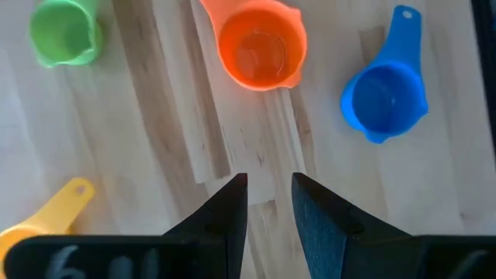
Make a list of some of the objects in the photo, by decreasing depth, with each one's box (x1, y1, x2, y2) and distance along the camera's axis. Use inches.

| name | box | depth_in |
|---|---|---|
| blue measuring cup | [341, 5, 428, 143] | 11.4 |
| orange measuring cup | [200, 0, 307, 91] | 11.4 |
| green measuring cup | [29, 0, 102, 67] | 10.7 |
| orange measuring cup | [0, 177, 95, 278] | 10.4 |

